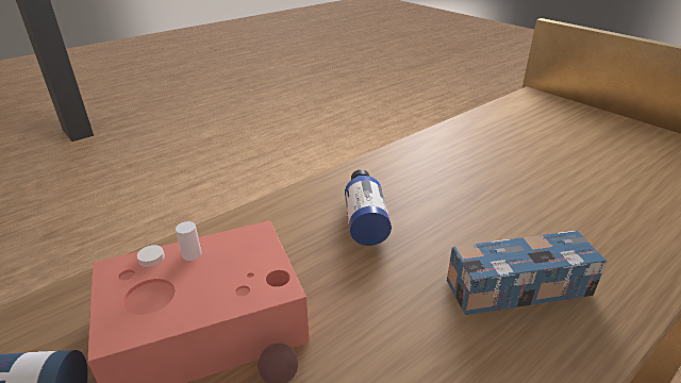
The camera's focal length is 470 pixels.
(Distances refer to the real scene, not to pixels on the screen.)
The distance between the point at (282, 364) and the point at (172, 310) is 120 mm.
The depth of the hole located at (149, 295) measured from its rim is 5 mm.
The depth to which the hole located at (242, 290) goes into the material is 3 mm.
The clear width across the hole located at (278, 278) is 26 mm.
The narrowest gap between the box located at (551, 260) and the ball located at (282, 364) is 200 mm.
